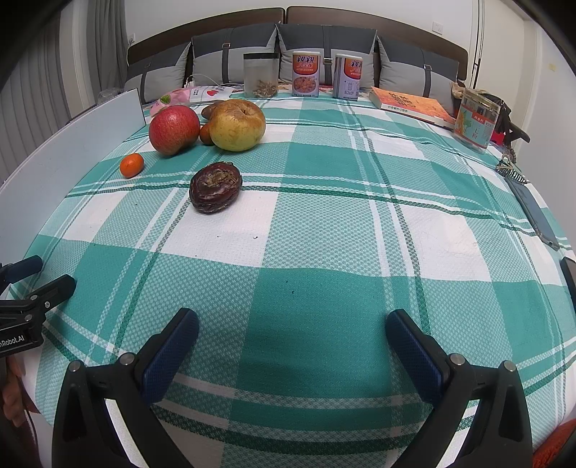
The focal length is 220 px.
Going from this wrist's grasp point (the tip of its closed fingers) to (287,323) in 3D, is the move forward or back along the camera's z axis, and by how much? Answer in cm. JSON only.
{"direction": "back", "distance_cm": 2.1}

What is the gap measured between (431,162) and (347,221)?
18.4 cm

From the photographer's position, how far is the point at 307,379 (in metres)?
0.089

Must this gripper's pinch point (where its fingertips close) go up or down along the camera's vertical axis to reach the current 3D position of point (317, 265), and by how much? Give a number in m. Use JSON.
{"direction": "up", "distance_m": 0.026}

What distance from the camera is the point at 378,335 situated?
10.2 cm

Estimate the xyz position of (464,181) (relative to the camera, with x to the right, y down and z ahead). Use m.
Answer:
(0.219, -0.083, 0.209)

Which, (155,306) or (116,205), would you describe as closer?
(155,306)

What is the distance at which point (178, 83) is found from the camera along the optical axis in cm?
100.5

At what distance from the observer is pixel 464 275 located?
12.5 cm

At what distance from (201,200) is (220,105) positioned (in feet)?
0.404

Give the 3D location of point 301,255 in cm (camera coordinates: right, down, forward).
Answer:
(0.7, 0.5, 13.7)

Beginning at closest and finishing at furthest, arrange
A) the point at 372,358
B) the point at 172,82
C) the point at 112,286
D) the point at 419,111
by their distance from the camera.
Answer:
the point at 372,358 → the point at 112,286 → the point at 419,111 → the point at 172,82

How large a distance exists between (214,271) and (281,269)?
0.135 ft

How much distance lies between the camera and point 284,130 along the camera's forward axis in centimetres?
27.2

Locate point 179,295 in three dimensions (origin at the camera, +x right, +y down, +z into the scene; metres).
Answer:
(-0.066, 0.028, 0.116)

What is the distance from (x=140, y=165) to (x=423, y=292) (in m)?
0.307

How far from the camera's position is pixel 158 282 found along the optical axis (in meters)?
0.121

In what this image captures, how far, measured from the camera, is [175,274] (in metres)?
0.125

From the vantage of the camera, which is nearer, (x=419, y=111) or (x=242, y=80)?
(x=419, y=111)

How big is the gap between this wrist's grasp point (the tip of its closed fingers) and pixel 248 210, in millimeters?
81

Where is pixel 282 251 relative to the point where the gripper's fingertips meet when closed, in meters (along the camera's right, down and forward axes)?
(-0.006, -0.034, 0.010)

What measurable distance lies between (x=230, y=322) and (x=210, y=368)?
27mm

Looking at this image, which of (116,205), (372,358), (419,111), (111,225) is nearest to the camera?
(372,358)

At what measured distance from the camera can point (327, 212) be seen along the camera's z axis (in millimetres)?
163

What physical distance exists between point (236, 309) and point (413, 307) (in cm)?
10.0

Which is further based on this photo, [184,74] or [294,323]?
[184,74]

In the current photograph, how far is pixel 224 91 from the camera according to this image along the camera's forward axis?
45.3cm
